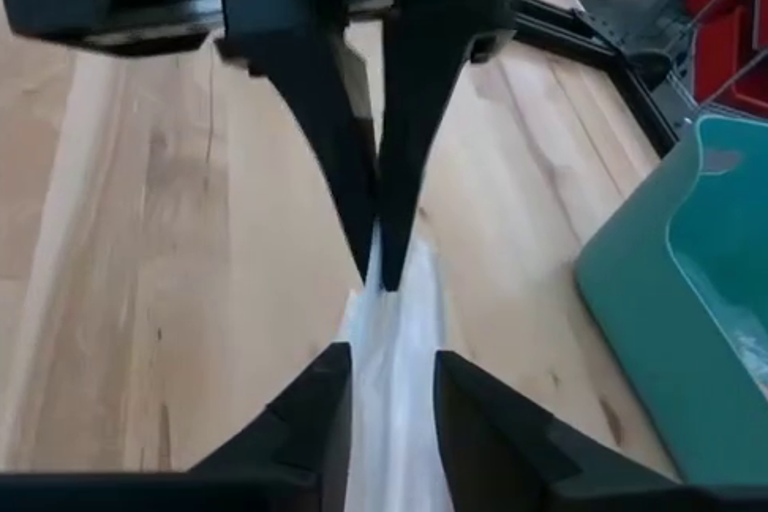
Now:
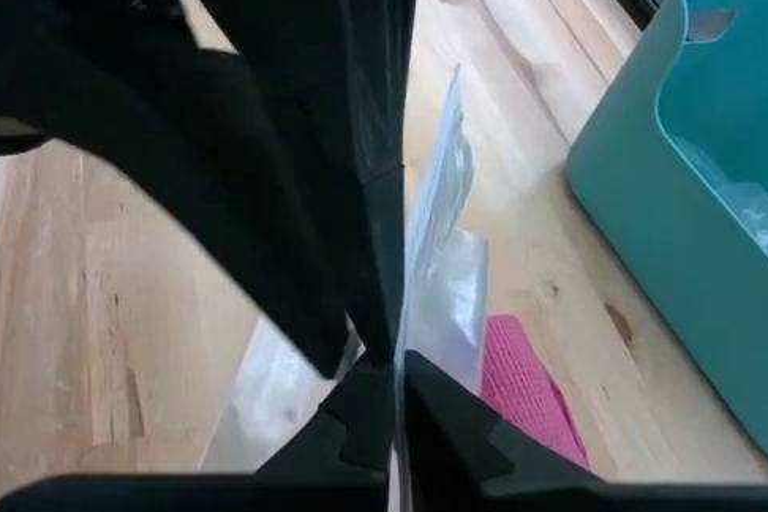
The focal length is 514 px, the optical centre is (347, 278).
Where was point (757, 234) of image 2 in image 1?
[745, 356]
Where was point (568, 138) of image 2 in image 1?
[580, 239]
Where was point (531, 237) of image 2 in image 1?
[539, 327]
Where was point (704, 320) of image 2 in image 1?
[691, 429]
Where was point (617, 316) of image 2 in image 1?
[609, 413]
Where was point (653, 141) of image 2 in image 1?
[661, 259]
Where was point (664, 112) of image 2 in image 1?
[674, 232]
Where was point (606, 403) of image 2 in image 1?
hidden
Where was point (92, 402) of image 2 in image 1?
[126, 428]
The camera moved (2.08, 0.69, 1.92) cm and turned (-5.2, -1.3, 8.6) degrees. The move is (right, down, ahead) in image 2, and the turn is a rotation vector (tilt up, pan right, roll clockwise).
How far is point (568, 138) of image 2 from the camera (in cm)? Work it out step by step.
Same point in image 1: (580, 239)
Lens distortion: small
Corrected for the turn = (580, 239) rotated by (5.2, 1.3, -8.6) degrees = (585, 155)
Parallax in x = 585 − 568 = 17 px
Pixels from centre = 585 − 347 = 238 px
Depth = (focal length × move right − pixels from centre × move ahead) ÷ parallax = (514 × 2.08 − 238 × 1.92) ÷ 17 = (1069.12 − 456.96) ÷ 17 = 612.16 ÷ 17 = 36.0 cm
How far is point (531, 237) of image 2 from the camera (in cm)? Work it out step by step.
Same point in image 1: (539, 327)
Lens distortion: small
Corrected for the turn = (539, 327) rotated by (5.2, 1.3, -8.6) degrees = (554, 250)
Parallax in x = 554 − 531 = 23 px
Pixels from centre = 554 − 347 = 207 px
Depth = (focal length × move right − pixels from centre × move ahead) ÷ parallax = (514 × 2.08 − 207 × 1.92) ÷ 23 = (1069.12 − 397.44) ÷ 23 = 671.68 ÷ 23 = 29.2 cm
